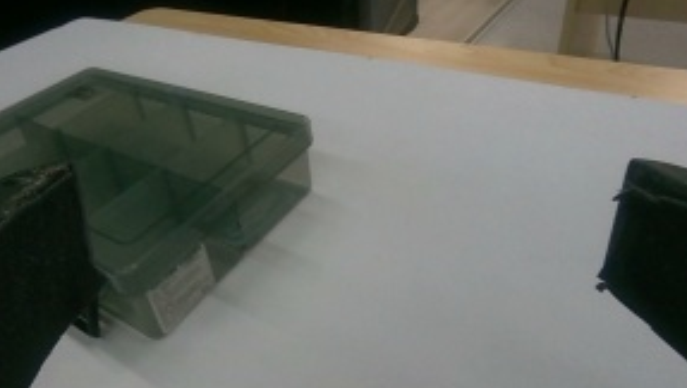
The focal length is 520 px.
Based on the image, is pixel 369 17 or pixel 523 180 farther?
pixel 369 17

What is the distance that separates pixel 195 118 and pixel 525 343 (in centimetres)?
21.3

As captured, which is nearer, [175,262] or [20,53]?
[175,262]

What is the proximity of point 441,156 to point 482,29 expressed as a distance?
85.10 inches

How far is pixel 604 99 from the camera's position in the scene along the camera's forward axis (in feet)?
1.19

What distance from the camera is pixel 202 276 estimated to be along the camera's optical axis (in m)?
0.24

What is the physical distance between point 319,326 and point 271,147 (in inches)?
3.65

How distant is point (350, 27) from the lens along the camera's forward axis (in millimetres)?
1643

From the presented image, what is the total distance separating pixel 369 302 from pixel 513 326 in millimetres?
61

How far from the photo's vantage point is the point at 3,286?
6.5 centimetres

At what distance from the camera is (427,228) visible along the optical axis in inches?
10.76

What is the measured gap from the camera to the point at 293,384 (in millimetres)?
206

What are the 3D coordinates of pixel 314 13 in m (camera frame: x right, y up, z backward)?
(-0.091, 0.561, -1.601)

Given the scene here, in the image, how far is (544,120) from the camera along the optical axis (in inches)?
13.71

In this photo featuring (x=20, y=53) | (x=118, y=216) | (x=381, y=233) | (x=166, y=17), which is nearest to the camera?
(x=118, y=216)

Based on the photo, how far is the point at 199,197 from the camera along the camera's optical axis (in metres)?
0.23

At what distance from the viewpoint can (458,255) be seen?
257mm

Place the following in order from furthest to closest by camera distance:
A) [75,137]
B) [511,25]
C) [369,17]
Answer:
[511,25], [369,17], [75,137]

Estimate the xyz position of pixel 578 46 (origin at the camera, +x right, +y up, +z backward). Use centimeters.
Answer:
(70.4, 44.4, -160.4)

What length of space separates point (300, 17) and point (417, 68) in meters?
1.27

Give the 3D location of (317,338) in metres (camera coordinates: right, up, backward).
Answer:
(-0.012, -0.062, -0.223)

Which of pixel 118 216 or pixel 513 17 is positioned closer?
pixel 118 216

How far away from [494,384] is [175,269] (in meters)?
0.14
